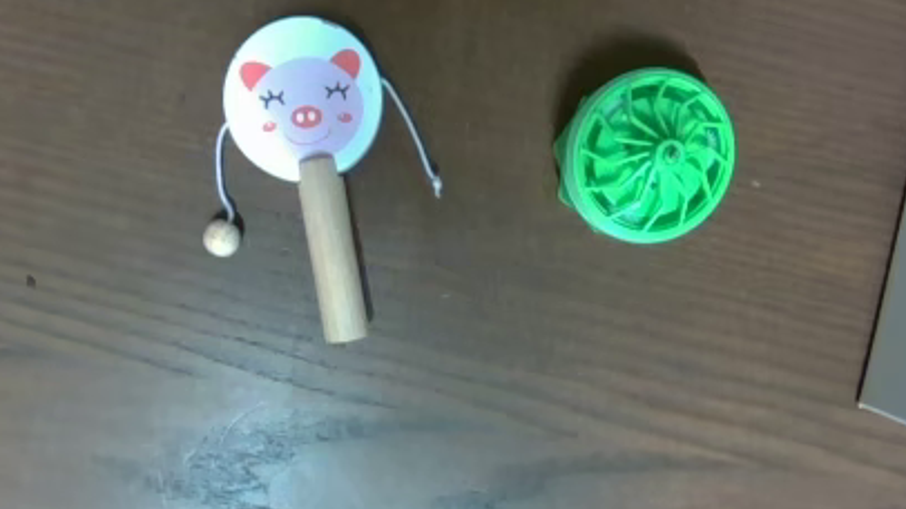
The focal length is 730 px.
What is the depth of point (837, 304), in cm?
25.4
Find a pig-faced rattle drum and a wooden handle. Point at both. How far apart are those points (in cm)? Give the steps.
Pig-faced rattle drum: pixel (306, 88), depth ≈ 22.5 cm
Wooden handle: pixel (322, 181), depth ≈ 22.8 cm
Difference in the image plane ≈ 2.9 cm
Depth difference = 22.8 - 22.5 = 0.3 cm
Straight-line distance = sqrt(difference in the image plane^2 + depth difference^2) = sqrt(2.9^2 + 0.3^2) = 2.9 cm
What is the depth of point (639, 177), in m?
0.22
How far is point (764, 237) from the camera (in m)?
0.25
